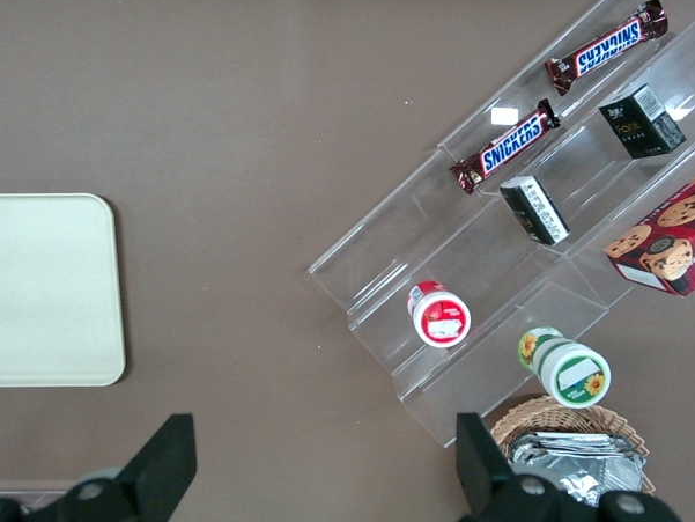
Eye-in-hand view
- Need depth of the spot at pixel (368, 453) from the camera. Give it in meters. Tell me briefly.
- Looks like 0.653 m.
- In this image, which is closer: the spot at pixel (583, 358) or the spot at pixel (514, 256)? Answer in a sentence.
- The spot at pixel (583, 358) is the nearer one.
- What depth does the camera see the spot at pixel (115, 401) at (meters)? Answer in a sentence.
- That's 0.654 m.
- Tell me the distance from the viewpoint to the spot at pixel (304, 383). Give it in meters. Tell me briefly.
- 0.640 m, roughly.
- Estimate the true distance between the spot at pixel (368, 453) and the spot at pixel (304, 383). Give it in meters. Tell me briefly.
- Straight line: 0.136 m.
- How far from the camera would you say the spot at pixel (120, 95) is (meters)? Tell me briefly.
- Estimated at 0.591 m.
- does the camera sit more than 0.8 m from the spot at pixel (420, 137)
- No.
